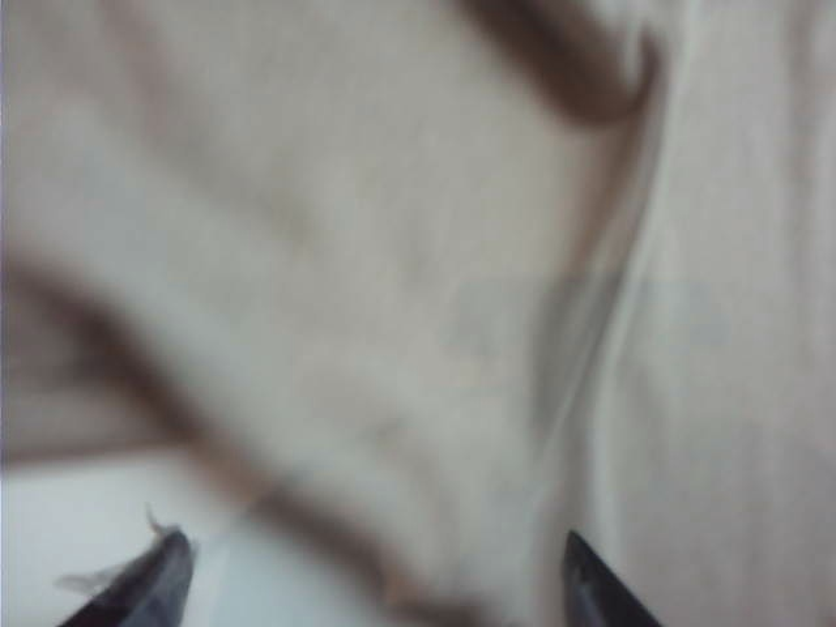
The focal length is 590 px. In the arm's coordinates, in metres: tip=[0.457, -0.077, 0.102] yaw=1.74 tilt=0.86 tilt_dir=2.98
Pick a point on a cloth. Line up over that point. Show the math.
Cloth: pixel (480, 267)
Going straight down, the gripper lands at: (303, 528)
Gap right in the picture ≈ 0.046 m
Gap up in the picture ≈ 0.076 m
Picture right, in the arm's axes = (cos(yaw), sin(yaw)) = (cos(1.74), sin(1.74)) = (-0.168, 0.986)
Picture up, in the arm's axes = (-sin(yaw), cos(yaw)) = (-0.986, -0.168)
Move = gap right × picture right + gap up × picture up = 0.046 × (-0.168, 0.986) + 0.076 × (-0.986, -0.168) = (-0.083, 0.033) m
Target = tip + move = (0.457, -0.077) + (-0.083, 0.033) = (0.374, -0.044) m
Length of the move = √((-0.083)² + 0.033²) = 0.089 m
Lined up before the move (within 0.02 m)? 0.089 ≥ 0.02, so no
